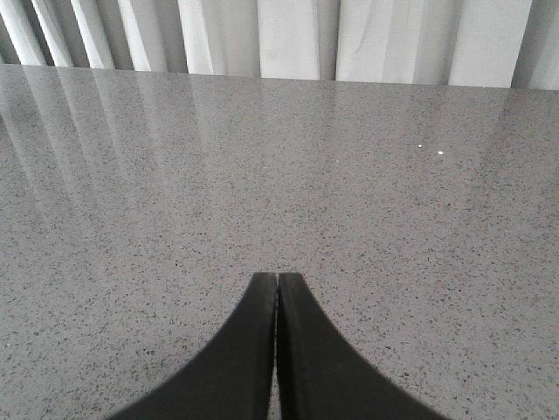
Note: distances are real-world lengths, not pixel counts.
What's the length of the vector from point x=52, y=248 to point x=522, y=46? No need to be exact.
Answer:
71 cm
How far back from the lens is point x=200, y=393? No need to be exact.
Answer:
6 cm
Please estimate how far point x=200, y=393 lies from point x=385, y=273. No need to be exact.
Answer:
36 cm
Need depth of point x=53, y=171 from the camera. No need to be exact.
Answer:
55 cm
